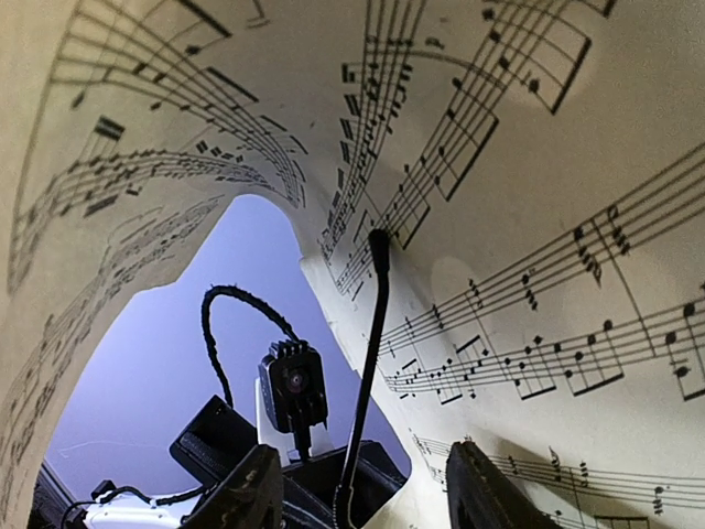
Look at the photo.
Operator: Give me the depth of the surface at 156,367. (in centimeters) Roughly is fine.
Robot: Looks like 53 centimeters.
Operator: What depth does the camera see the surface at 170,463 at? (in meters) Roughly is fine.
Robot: Maybe 0.53 meters.
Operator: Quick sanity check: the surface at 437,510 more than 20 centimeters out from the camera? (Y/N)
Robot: N
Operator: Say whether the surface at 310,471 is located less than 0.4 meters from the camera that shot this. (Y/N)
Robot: Y
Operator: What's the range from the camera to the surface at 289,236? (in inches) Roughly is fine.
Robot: Maybe 23 inches.
